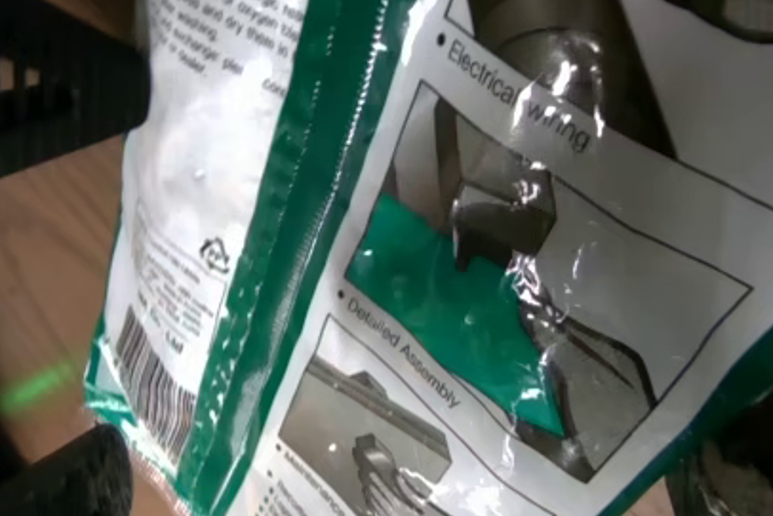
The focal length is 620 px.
> If someone blew on the barcode seen at (x=162, y=402) from the side facing the middle of the photo, which way would it drift in the image, left or right?
left
> If the barcode seen at (x=162, y=402) were pushed toward the right edge of the photo, would it get horizontally farther from the packet seen at (x=528, y=176)?
no
> If the packet seen at (x=528, y=176) were moved to exactly where the barcode seen at (x=162, y=402) is, would it look bigger in the photo?
no
> Sweeping a ruler's edge top-to-bottom across the picture, which object does it meet first, the barcode seen at (x=162, y=402) or the packet seen at (x=528, y=176)?
the packet
